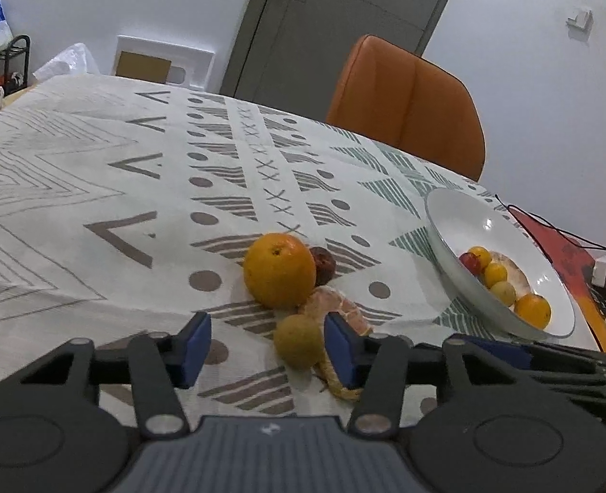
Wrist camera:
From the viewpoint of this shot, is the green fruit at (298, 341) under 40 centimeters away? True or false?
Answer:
true
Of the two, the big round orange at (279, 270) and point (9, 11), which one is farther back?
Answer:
point (9, 11)
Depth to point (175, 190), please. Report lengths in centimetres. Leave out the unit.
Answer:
24.2
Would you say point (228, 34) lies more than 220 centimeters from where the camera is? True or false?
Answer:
false
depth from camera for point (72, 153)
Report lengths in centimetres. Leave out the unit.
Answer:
23.2
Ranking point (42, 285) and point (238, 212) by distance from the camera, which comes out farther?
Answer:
point (238, 212)
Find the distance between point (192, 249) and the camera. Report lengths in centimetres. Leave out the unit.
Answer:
20.8
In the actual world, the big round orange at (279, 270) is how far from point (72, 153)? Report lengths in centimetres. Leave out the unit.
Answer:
19.4
